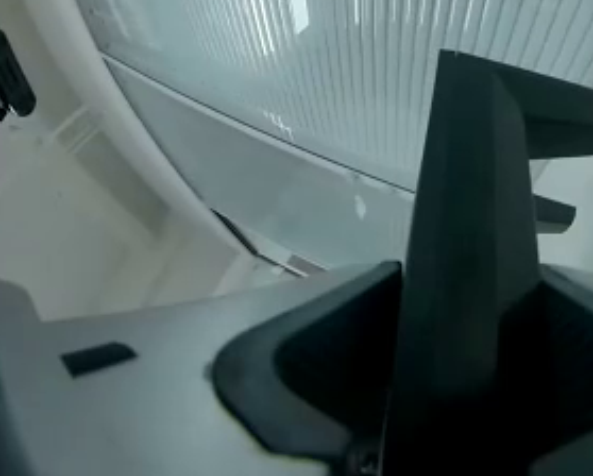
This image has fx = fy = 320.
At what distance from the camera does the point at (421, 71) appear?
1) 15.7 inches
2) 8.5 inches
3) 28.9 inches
1
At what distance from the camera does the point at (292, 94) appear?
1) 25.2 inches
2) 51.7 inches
1
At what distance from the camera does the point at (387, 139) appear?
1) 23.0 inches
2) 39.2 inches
1
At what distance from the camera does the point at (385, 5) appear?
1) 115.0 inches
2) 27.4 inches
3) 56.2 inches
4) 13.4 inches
4
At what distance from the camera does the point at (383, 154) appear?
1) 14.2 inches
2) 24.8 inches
2
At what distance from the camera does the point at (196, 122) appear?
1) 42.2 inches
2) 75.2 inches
1
